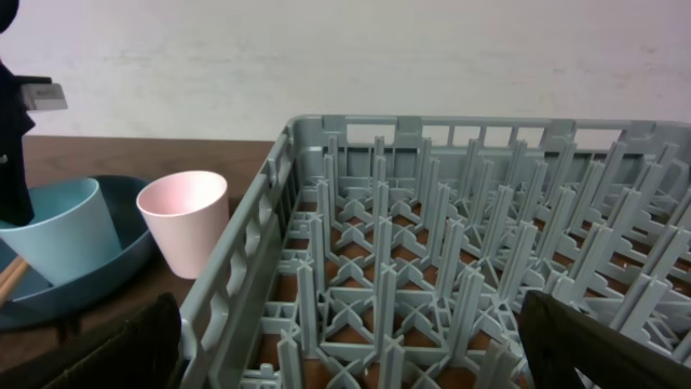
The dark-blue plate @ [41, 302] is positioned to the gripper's left.
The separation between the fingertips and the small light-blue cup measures 0.30 meters.
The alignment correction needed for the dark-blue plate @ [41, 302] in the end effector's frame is 0.23 meters left and 0.11 meters down.
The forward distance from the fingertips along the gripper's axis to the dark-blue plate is 0.13 meters.
